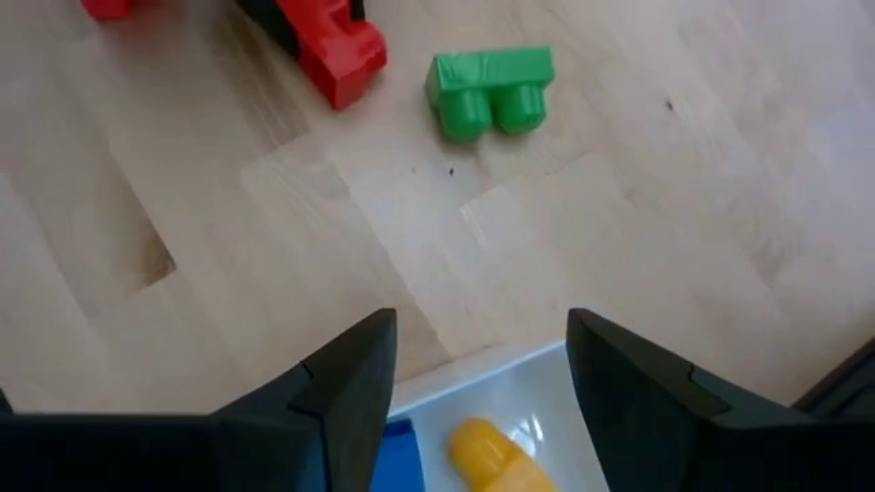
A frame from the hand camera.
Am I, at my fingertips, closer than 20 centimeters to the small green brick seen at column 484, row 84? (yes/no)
Yes
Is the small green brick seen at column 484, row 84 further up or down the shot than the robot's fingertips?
Up
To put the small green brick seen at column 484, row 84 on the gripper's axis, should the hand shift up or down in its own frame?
Up
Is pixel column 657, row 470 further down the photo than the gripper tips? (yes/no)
Yes
